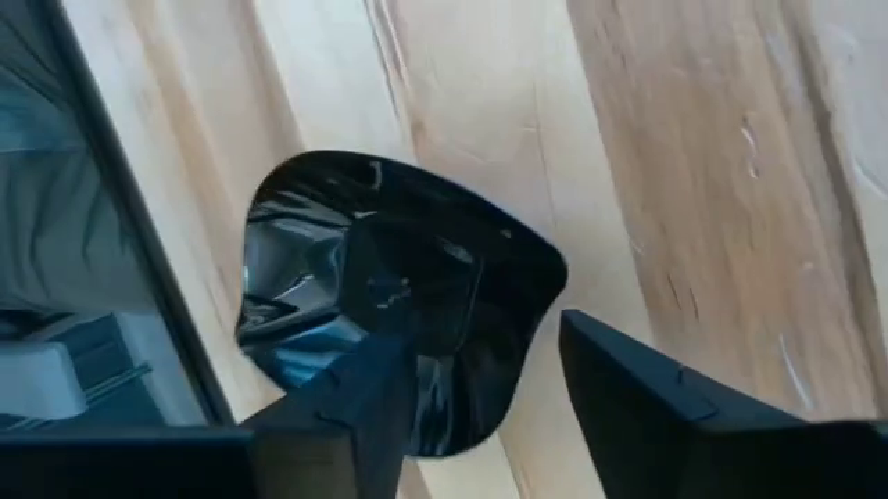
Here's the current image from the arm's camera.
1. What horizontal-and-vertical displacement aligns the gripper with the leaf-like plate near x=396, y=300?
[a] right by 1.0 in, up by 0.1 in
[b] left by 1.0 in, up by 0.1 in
[b]
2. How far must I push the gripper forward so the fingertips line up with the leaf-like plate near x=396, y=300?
0.3 in
